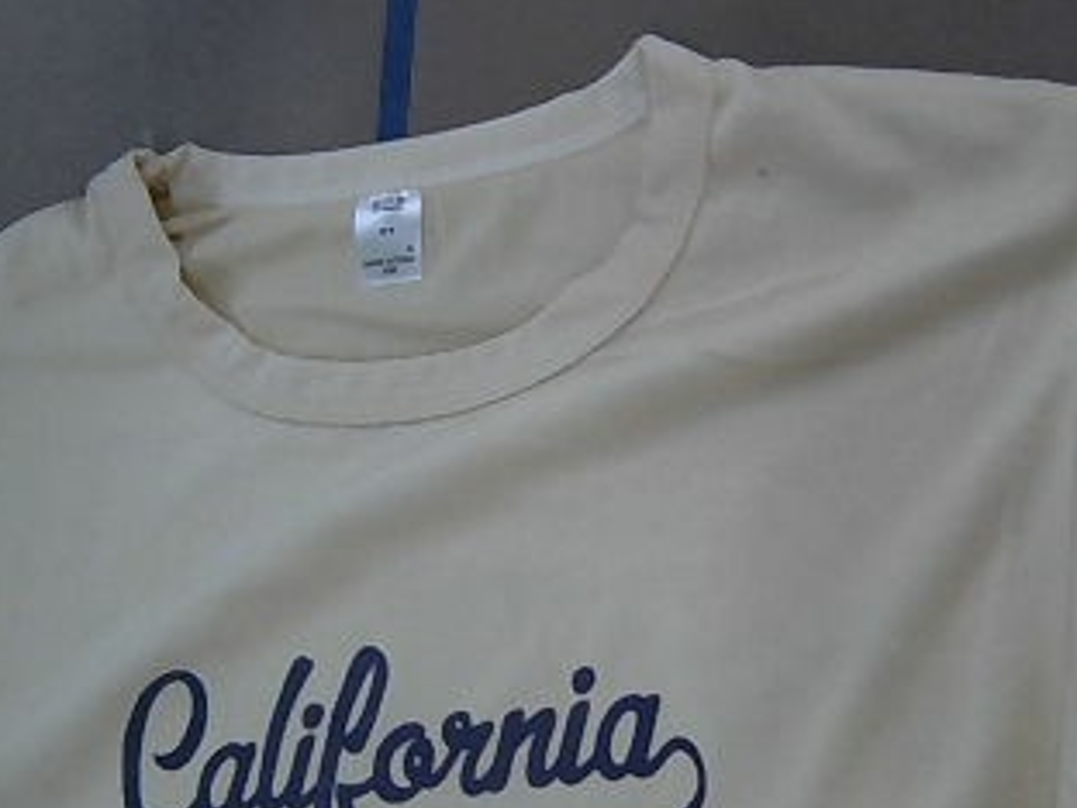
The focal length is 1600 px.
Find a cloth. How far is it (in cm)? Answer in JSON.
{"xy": [471, 719], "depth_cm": 40.7}
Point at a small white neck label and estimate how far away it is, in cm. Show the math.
Location: (388, 222)
Endpoints: (385, 195), (391, 284)
Span in the image = sqrt((391 - 385)^2 + (284 - 195)^2) = 89 px
Real span: about 2.5 cm
Depth = focal length * real span / span in the image = 1600 * 2.5 / 89 = 44.9 cm
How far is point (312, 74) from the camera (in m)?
0.462
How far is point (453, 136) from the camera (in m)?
0.437
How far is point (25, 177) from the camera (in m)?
0.501
